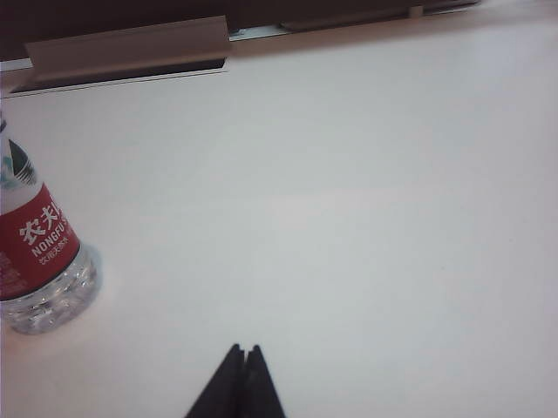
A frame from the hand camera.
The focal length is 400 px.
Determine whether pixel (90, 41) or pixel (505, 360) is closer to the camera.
Looking at pixel (90, 41) and pixel (505, 360), the camera sits closer to pixel (505, 360).
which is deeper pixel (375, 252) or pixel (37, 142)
Of pixel (375, 252) and pixel (37, 142), the camera is farther from pixel (37, 142).
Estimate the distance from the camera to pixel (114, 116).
The picture puts pixel (114, 116) at a depth of 21.1 inches.
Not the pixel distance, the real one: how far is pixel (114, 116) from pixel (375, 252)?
The distance from pixel (114, 116) to pixel (375, 252) is 16.5 inches.
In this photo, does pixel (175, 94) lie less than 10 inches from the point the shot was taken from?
no
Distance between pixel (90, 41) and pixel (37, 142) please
The Euclidean distance from pixel (90, 41) to pixel (37, 142) measures 10.7 inches.
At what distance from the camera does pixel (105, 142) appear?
Looking through the camera, pixel (105, 142) is about 18.8 inches away.
